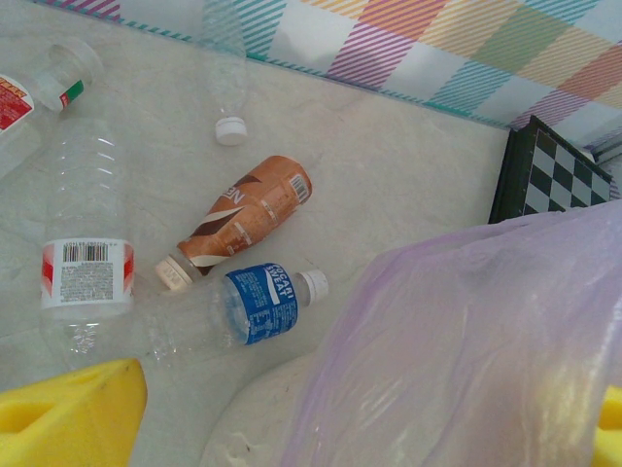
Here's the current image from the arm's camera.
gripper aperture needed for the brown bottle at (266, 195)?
4.9 centimeters
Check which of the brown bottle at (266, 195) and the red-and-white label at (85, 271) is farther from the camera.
the brown bottle
